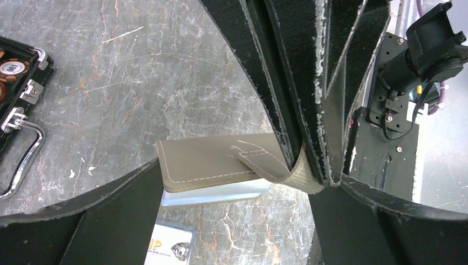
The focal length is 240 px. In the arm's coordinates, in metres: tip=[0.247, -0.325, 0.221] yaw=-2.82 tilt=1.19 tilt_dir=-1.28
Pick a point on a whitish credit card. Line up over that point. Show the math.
Whitish credit card: at (169, 248)
Where the gripper would land: (234, 162)
Error right in the picture ~ -0.066 m
Error up in the picture ~ -0.076 m
Picture right, in the arm's axes = (cos(yaw), sin(yaw)) = (cos(-2.82), sin(-2.82)) = (-0.949, -0.316)
Picture up, in the arm's axes = (-sin(yaw), cos(yaw)) = (0.316, -0.949)
Move = error right * picture right + error up * picture up = -0.066 * (-0.949, -0.316) + (-0.076) * (0.316, -0.949) = (0.039, 0.093) m
Target = tip + move = (0.247, -0.325) + (0.039, 0.093) = (0.286, -0.232) m
Distance to move = sqrt(0.039**2 + 0.093**2) = 0.101 m
Lined up already (within 0.02 m)? 0.101 >= 0.02, so no
